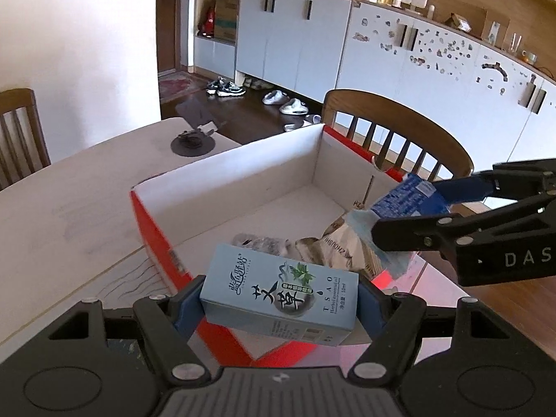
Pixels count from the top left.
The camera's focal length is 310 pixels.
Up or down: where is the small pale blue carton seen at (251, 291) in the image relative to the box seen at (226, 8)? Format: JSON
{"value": "down"}

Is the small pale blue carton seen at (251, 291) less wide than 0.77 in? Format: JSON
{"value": false}

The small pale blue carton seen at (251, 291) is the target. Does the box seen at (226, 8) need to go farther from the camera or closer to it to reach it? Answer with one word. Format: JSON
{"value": "closer"}

